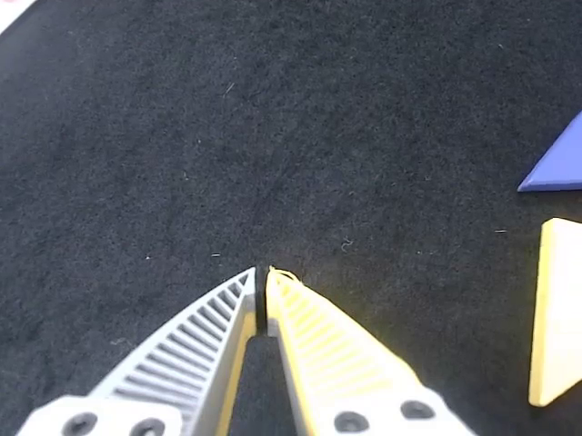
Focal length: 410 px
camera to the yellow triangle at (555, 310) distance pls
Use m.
0.140 m
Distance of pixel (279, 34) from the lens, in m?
0.192 m
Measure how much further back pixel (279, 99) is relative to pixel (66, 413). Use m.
0.109 m
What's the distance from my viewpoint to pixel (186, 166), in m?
0.171 m
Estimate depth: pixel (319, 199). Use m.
0.165 m
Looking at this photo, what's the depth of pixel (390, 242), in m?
0.159 m
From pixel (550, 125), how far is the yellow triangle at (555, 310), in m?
0.081 m
